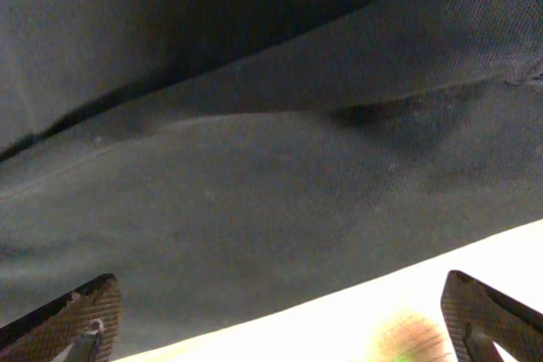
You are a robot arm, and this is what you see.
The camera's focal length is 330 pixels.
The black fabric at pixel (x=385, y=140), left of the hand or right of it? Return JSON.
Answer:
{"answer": "right"}
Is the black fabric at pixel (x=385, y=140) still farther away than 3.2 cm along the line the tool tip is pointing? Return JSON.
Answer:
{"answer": true}
